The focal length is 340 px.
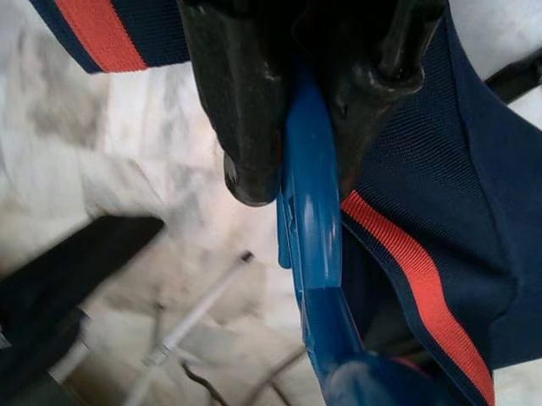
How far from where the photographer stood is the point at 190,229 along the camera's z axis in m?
1.067

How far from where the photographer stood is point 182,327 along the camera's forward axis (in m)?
0.898

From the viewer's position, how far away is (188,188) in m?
1.009

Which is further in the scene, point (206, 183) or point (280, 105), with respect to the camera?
point (206, 183)

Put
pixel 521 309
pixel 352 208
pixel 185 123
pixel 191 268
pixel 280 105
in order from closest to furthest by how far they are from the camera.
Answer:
1. pixel 280 105
2. pixel 352 208
3. pixel 521 309
4. pixel 185 123
5. pixel 191 268

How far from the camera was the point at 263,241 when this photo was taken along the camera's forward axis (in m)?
1.017

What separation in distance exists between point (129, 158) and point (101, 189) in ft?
0.560

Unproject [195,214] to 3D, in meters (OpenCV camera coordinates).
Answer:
(-0.234, 0.023, 1.039)

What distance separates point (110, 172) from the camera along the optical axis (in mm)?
1058

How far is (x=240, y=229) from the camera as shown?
102.1cm

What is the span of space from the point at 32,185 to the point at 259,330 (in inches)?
36.96

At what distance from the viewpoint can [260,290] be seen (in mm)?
1094

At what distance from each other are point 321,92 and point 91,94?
1088mm

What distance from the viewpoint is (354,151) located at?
64 millimetres

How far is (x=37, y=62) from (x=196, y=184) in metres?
0.576

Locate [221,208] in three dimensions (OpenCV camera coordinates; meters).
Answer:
(-0.148, 0.005, 1.007)

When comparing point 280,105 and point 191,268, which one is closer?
point 280,105

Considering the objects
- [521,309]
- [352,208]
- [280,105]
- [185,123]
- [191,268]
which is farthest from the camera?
[191,268]

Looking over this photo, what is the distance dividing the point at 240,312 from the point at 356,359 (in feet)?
3.713

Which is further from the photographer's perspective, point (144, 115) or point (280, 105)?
point (144, 115)

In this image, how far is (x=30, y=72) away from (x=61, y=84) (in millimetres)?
108

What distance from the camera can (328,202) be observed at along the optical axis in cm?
6.2

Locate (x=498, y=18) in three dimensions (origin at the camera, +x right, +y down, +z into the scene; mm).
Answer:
(451, -374, 665)
